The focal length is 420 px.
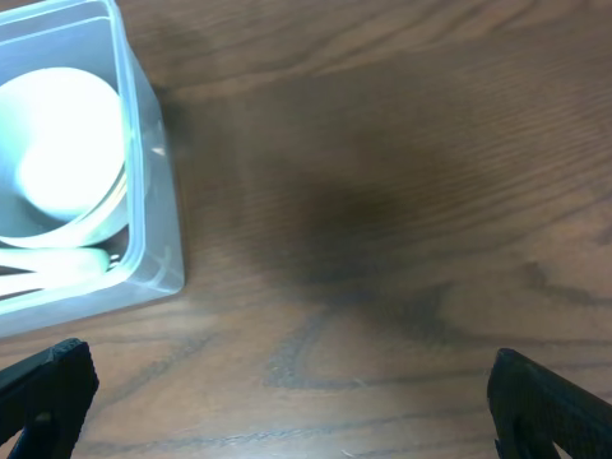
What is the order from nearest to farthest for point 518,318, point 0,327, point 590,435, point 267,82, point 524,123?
point 590,435, point 0,327, point 518,318, point 524,123, point 267,82

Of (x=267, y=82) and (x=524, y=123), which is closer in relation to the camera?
(x=524, y=123)

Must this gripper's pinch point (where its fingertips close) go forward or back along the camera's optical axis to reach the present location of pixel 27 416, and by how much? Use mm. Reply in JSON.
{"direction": "back", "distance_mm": 23}

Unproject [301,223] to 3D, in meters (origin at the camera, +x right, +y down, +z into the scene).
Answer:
(-0.003, -0.004, 0.292)

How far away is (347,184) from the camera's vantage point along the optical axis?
0.299m

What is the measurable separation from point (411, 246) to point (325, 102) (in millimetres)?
129

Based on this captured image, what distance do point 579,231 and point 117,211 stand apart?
11.75 inches

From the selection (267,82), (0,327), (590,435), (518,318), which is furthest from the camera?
(267,82)

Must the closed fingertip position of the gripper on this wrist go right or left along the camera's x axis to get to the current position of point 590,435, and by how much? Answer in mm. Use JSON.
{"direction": "right", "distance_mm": 48}

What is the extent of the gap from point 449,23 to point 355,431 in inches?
12.26

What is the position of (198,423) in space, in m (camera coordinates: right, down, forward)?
(-0.068, 0.122, 0.256)

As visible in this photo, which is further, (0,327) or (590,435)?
(0,327)

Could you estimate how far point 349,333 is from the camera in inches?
10.52

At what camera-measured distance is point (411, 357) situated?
26.0 centimetres

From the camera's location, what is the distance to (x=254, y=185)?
30.4cm

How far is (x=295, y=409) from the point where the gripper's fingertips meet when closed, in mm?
178

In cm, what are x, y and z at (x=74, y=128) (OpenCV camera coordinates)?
(-16.5, -7.2, 28.5)

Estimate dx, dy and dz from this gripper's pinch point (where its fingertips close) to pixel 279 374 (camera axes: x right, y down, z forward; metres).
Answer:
(-0.012, 0.057, 0.167)

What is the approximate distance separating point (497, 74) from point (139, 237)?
28.3 centimetres

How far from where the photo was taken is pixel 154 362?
0.269 metres

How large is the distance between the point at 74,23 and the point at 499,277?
31.1 cm

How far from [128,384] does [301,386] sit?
11.4cm

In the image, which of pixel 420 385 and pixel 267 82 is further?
pixel 267 82

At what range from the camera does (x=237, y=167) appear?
0.309 meters

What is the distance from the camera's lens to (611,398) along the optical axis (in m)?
0.247

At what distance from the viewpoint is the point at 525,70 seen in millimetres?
317

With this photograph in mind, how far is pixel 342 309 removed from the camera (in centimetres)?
27.2
